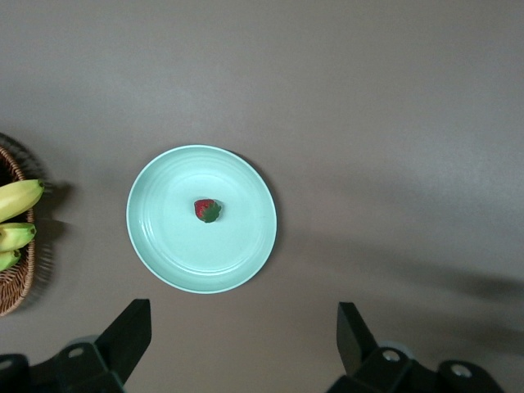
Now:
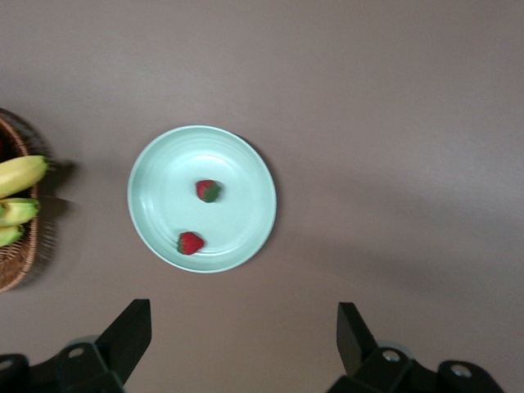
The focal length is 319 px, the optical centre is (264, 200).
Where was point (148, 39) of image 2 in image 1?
[142, 58]
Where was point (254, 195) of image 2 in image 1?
[254, 213]
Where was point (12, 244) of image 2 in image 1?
[10, 268]
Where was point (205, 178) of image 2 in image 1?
[204, 198]
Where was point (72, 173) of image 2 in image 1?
[69, 194]
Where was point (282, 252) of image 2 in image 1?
[284, 270]
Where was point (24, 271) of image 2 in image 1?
[22, 296]
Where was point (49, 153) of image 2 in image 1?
[45, 175]
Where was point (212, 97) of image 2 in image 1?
[209, 115]
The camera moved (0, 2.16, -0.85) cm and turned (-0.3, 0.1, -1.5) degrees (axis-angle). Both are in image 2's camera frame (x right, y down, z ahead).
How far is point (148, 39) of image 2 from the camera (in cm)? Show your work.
Match in image 1: (142, 58)
Lens distortion: small
Corrected for the turn = (142, 58) rotated by (0.3, -0.1, 1.5) degrees = (145, 53)
Parallax in y = 53 − 39 = 14 px
Pixels from centre = 53 − 200 = -147 px
Depth = (focal length × move down − pixels from centre × move ahead) / parallax = (319 × 2.16 − (-147) × (-0.85)) / 14 = (689.04 − 124.95) / 14 = 564.09 / 14 = 40.3 cm
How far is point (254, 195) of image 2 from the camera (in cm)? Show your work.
Match in image 1: (254, 213)
Lens distortion: small
Corrected for the turn = (254, 213) rotated by (0.3, -0.1, 1.5) degrees = (253, 211)
Parallax in y = 211 − 195 = 16 px
Pixels from centre = 211 − 200 = 11 px
Depth = (focal length × move down − pixels from centre × move ahead) / parallax = (319 × 2.16 − 11 × (-0.85)) / 16 = (689.04 − (-9.35)) / 16 = 698.39 / 16 = 43.6 cm
